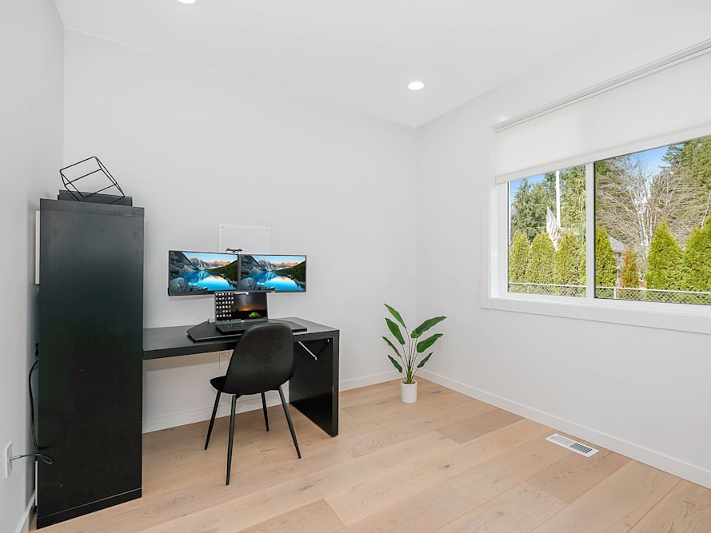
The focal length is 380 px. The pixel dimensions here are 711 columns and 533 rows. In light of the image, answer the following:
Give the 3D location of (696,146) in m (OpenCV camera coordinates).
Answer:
(2.03, -0.71, 2.19)

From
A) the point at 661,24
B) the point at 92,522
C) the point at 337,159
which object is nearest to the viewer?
the point at 92,522

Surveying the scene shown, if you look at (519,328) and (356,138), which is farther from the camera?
(356,138)

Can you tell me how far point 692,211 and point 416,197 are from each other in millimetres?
2447

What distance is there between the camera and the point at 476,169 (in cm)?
344

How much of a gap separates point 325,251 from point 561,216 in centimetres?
203

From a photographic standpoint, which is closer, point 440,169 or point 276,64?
point 276,64

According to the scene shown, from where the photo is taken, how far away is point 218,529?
178 cm

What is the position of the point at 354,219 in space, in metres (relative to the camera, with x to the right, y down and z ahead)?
(0.00, -0.47, 3.79)

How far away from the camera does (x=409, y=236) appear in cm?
417

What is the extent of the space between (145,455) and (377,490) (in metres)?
1.53

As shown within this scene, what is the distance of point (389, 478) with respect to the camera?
219 cm

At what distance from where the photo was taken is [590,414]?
102 inches

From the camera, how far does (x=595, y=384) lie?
100 inches

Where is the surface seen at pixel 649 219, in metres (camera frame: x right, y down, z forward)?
(1.92, -0.31, 2.41)

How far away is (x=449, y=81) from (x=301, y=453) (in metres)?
3.03

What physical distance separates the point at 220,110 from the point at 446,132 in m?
2.11

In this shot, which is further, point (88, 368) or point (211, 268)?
point (211, 268)

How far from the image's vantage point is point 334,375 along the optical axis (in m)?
2.70

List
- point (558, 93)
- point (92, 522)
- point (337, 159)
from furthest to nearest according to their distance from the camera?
point (337, 159) > point (558, 93) > point (92, 522)

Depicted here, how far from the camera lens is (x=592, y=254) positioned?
270cm

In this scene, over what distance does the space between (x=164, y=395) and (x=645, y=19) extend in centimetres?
406

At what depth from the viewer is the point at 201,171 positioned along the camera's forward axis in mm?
3012
